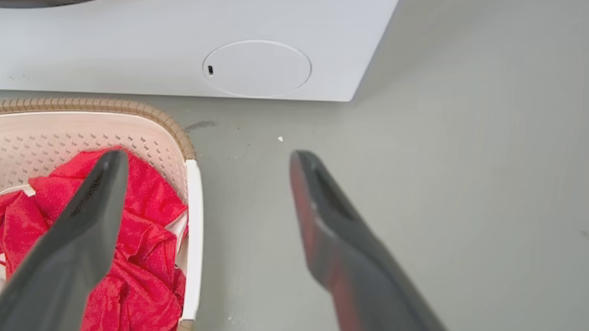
what is distance of pixel (x=478, y=224) to the camera
Answer:
roughly 49.2 centimetres
please estimate depth for pixel (x=555, y=272)
Answer:
roughly 48.1 centimetres
Which one is closer up, pixel (x=521, y=115) or pixel (x=87, y=151)?
Answer:
pixel (x=87, y=151)
From this vantage point, how far off is pixel (x=476, y=229)?
Answer:
roughly 49.1 centimetres
From where this photo was taken, how far away is pixel (x=372, y=121)?
Answer:
roughly 53.0 centimetres
What distance is pixel (x=242, y=81) from the camera at?
Answer:
roughly 46.2 centimetres
Estimate, in the real 3D scene, the distance from pixel (x=242, y=81) to pixel (x=555, y=272).
Answer:
roughly 37.5 centimetres
